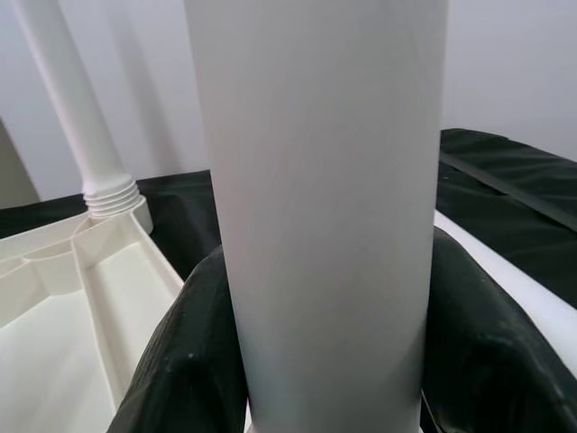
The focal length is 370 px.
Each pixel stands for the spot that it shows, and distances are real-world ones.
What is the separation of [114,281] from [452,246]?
0.32 meters

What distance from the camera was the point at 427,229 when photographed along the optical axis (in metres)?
0.06

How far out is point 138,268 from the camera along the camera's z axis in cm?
34.6

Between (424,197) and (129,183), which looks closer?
(424,197)

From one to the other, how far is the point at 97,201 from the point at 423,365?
17.43 inches

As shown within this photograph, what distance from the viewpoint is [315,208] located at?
0.05 m

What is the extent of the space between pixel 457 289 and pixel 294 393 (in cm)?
3.3

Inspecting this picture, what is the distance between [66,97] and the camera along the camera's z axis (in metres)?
0.40

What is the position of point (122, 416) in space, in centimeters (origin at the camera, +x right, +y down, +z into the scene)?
(-2.6, 3.1, 5.6)

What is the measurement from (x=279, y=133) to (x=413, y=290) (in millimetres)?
33

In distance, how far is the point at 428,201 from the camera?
0.06 meters

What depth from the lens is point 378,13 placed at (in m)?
0.05

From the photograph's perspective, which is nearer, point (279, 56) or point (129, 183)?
point (279, 56)

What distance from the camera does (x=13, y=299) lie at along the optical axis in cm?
29.7

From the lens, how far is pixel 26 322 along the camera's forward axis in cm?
29.2

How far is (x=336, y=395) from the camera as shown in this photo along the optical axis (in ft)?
0.20

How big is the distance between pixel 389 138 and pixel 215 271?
41 mm

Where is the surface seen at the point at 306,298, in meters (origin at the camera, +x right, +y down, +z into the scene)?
(0.003, 0.013, 0.056)

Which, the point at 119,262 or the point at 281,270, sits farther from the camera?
the point at 119,262

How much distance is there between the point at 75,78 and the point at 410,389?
1.496ft

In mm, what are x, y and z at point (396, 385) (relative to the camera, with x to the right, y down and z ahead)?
(19, 30, 63)
